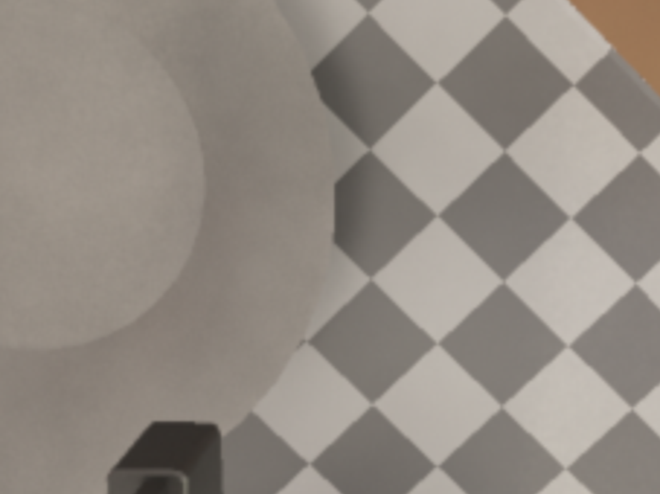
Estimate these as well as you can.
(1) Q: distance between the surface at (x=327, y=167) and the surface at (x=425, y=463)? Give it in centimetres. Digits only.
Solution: 8.8
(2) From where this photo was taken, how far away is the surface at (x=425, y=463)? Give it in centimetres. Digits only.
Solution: 28.3
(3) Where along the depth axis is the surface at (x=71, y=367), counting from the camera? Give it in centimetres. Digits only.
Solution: 28.7
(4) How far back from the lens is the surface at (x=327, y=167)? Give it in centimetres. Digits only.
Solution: 24.8
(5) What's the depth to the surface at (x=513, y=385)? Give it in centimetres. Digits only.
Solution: 27.2
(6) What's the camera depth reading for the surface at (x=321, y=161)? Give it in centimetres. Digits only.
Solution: 24.8
